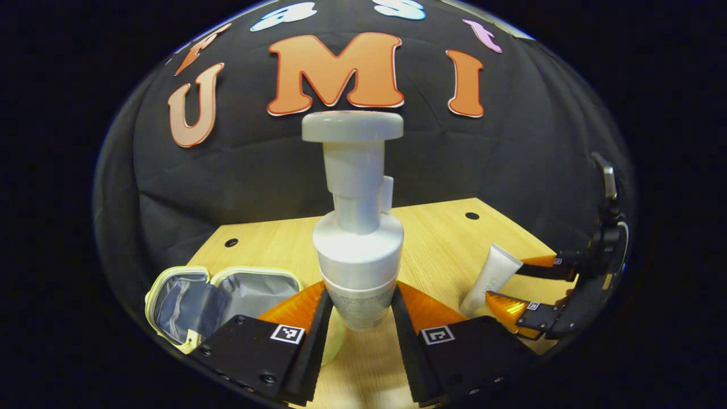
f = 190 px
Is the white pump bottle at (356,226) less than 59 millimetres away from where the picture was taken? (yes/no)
no
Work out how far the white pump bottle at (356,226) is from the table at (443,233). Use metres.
Roughly 0.527 metres in a straight line.
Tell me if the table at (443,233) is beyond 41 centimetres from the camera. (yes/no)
yes
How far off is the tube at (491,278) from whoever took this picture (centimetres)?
It's 19.5 centimetres away.
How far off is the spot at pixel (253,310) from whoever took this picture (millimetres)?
281 millimetres.
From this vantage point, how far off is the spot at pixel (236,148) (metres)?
About 0.441 metres from the camera.
